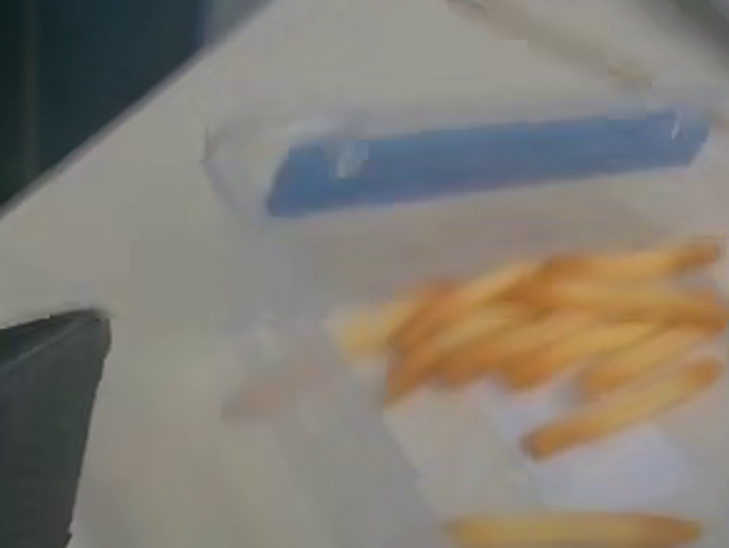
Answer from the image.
### how far away is pixel (710, 68) from the food container @ (533, 402)
Measure in cm. Round it.
22 cm.

### Estimate depth: the food container @ (533, 402). Measure in cm. Round it.
25 cm.

### Judging from the image, how far is pixel (496, 332) from pixel (568, 546)? Measure in cm. Round it.
7 cm.

### Pixel (655, 282) and pixel (245, 519): which one is nearer to the camera?
Pixel (245, 519).

### Need depth of pixel (675, 372) from the camera. Measure in cm. Round it.
27 cm.

### Camera distance of pixel (710, 68)? Measure in cm. Round it.
41 cm.

### I need to know which is nearer the camera, pixel (568, 546) or pixel (692, 402).
Pixel (568, 546).

### Tell me the distance from the viewpoint to pixel (496, 332). Measure in cm. Round it.
27 cm.

